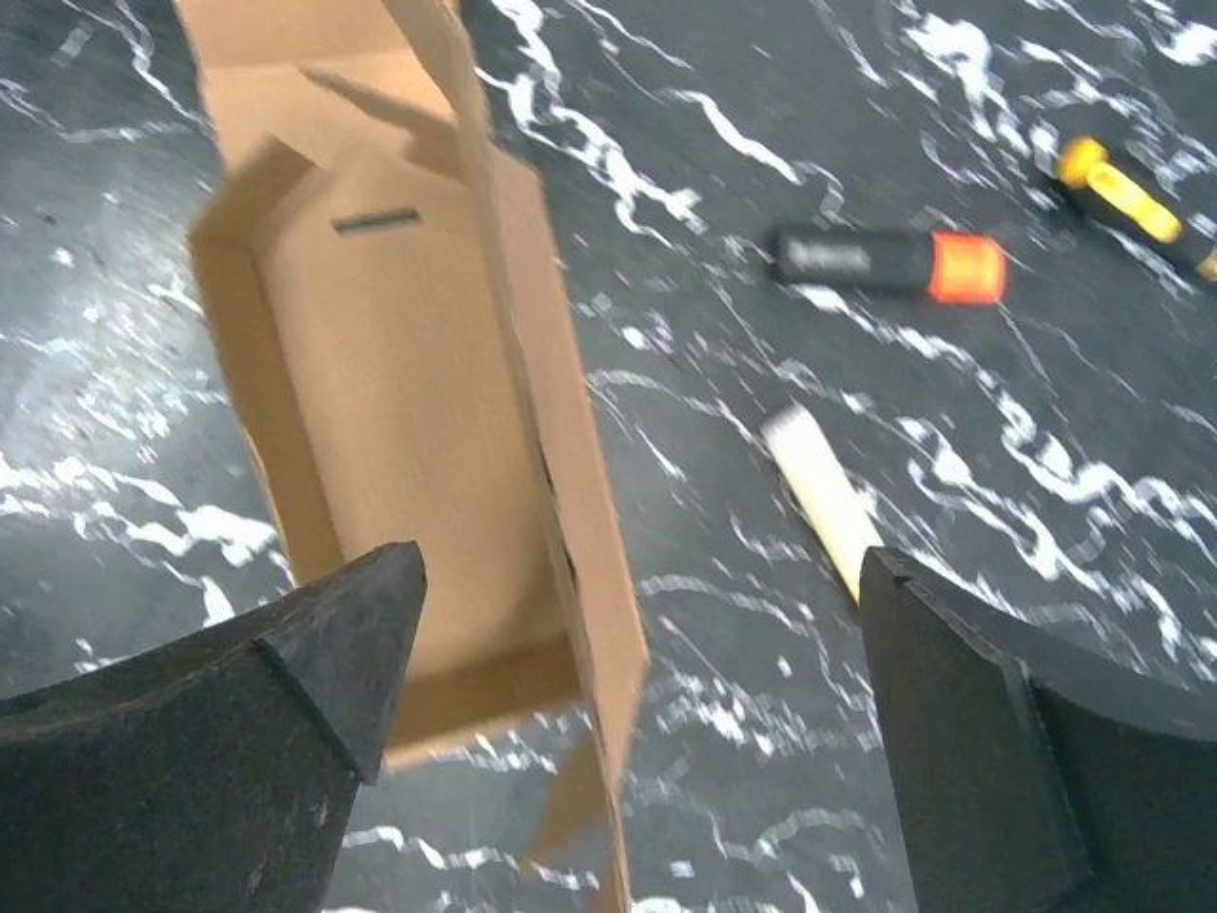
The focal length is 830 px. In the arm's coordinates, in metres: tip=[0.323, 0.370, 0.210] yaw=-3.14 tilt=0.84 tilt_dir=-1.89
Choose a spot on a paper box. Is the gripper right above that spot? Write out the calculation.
Paper box: pixel (371, 242)
Going straight down, the gripper lands at: (491, 469)
Gap right in the picture ≈ -0.042 m
Gap up in the picture ≈ 0.085 m
Picture right, in the arm's axes = (cos(yaw), sin(yaw)) = (cos(-3.14), sin(-3.14)) = (-1.000, -0.002)
Picture up, in the arm's axes = (-sin(yaw), cos(yaw)) = (0.002, -1.000)
Move = gap right × picture right + gap up × picture up = -0.042 × (-1.000, -0.002) + 0.085 × (0.002, -1.000) = (0.042, -0.085) m
Goal = tip + move = (0.323, 0.370) + (0.042, -0.085) = (0.365, 0.285) m
Distance to move = √(0.042² + (-0.085)²) = 0.095 m
Lined up (within 0.02 m)? 0.095 ≥ 0.02, so no
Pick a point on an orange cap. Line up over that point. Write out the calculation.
Orange cap: pixel (970, 261)
Going straight down, the gripper lands at: (491, 469)
Gap right in the picture ≈ 0.205 m
Gap up in the picture ≈ 0.087 m
Picture right, in the arm's axes = (cos(yaw), sin(yaw)) = (cos(-3.14), sin(-3.14)) = (-1.000, -0.002)
Picture up, in the arm's axes = (-sin(yaw), cos(yaw)) = (0.002, -1.000)
Move = gap right × picture right + gap up × picture up = 0.205 × (-1.000, -0.002) + 0.087 × (0.002, -1.000) = (-0.205, -0.087) m
Goal = tip + move = (0.323, 0.370) + (-0.205, -0.087) = (0.118, 0.283) m
Distance to move = √((-0.205)² + (-0.087)²) = 0.223 m
Already lined up (within 0.02 m)? 0.223 ≥ 0.02, so no
